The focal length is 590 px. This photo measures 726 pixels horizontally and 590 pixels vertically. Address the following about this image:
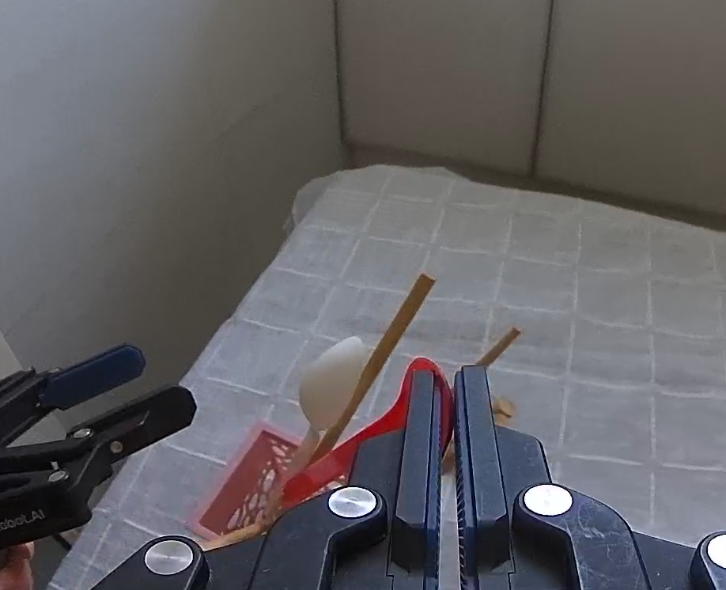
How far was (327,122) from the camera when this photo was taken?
1.06 metres

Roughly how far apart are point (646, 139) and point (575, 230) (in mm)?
459

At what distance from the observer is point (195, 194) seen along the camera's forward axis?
2.523 ft

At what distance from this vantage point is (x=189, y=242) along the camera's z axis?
0.78 metres

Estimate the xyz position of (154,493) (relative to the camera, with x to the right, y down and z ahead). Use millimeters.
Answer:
(-147, 139, 376)

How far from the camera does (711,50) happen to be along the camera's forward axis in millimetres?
729

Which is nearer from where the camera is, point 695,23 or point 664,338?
point 664,338

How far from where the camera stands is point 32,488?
0.16m

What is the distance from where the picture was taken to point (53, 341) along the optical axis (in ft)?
1.92

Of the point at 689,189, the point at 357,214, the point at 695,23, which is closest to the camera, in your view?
the point at 357,214

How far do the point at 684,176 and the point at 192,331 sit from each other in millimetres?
838

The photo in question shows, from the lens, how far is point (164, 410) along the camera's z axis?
0.697 feet

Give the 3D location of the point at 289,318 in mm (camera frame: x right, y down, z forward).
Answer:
(-63, 20, 499)

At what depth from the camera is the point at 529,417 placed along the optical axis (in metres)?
0.41

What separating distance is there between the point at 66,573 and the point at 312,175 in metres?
0.85

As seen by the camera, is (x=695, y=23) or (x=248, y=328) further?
(x=695, y=23)

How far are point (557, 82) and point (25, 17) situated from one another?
0.79 m
